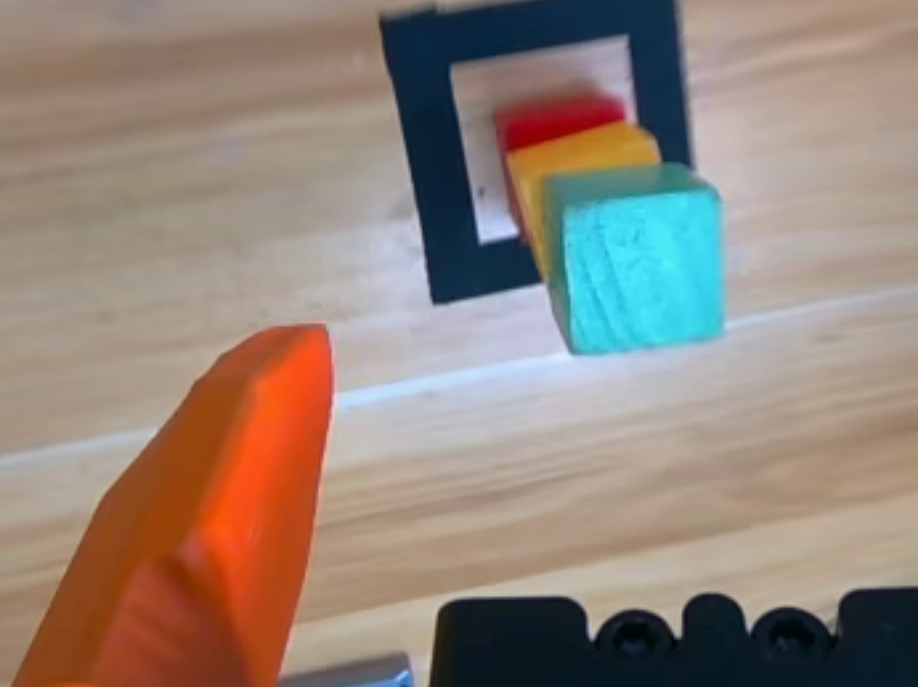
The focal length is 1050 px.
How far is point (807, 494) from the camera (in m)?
0.43
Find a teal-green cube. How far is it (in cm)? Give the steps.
Position in the image: (638, 229)
Endpoints: (552, 262), (719, 256)
Apparent size = sqrt((719 - 552)^2 + (262 - 256)^2) = 167 px
Actual size ≈ 4.2 cm
Distance = focal length * actual size / apparent size = 1050 * 4.2 / 167 = 26.4 cm
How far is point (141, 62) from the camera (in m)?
0.34
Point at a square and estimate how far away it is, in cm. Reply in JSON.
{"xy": [431, 38], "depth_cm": 35.5}
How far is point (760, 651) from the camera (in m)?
0.07
